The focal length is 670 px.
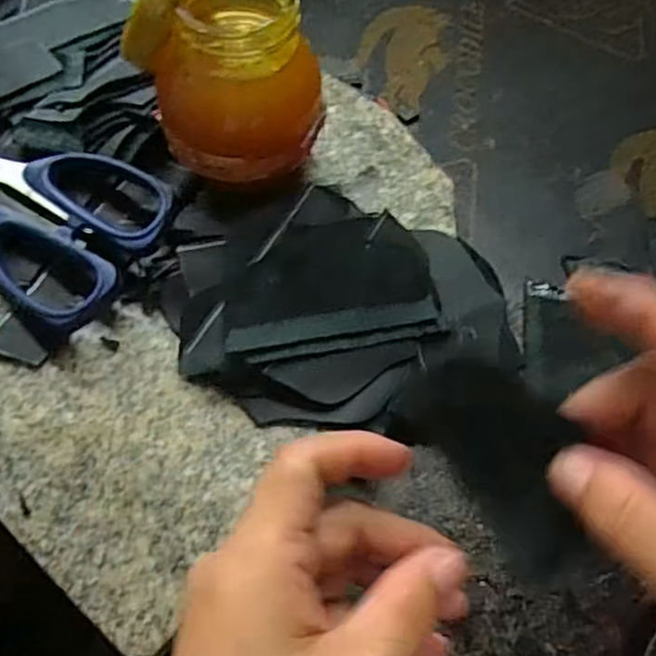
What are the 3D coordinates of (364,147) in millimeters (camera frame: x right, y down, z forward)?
(19, -94, 354)

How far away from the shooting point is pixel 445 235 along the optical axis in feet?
1.06

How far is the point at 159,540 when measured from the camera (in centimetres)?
25.6

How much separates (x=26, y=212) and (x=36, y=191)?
0.01 m

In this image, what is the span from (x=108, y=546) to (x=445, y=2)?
38.0 centimetres

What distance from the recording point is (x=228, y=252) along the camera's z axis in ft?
0.95

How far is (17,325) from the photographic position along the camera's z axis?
0.29m

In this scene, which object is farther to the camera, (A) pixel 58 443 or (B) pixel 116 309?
(B) pixel 116 309

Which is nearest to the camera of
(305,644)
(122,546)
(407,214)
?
(305,644)

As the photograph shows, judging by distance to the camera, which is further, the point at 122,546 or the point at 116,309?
the point at 116,309

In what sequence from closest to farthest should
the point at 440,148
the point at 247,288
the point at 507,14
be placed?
the point at 247,288, the point at 440,148, the point at 507,14

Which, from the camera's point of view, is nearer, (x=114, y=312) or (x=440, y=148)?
(x=114, y=312)

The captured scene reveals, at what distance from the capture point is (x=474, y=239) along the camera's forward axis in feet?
1.15

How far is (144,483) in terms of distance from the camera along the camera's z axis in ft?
0.88

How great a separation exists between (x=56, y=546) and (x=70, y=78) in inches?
9.22

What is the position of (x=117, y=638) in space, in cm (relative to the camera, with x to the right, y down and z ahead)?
(-7.7, 11.3, 24.0)

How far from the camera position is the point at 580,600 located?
0.882ft

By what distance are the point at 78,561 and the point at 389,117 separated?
26.4 centimetres

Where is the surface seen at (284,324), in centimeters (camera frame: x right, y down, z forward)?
(-1.8, -0.1, 27.7)

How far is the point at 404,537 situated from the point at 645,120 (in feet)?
0.99

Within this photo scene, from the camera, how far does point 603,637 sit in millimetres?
263

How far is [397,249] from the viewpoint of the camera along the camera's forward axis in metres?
0.30

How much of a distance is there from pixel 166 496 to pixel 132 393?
48 mm
